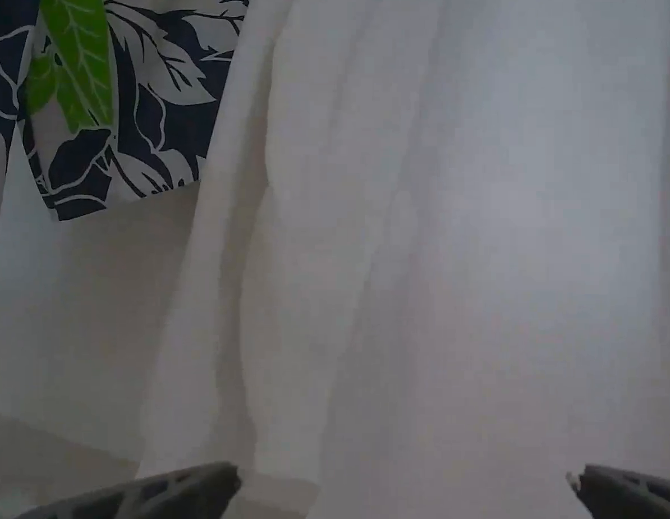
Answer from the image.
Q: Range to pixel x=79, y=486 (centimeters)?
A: 63.5
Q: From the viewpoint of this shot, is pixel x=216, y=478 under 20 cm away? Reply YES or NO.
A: YES.
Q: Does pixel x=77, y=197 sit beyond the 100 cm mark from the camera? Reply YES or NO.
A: NO.
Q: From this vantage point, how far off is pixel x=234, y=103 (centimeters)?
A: 46.6
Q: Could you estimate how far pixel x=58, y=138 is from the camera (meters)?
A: 0.504
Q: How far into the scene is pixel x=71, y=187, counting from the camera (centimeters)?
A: 52.2
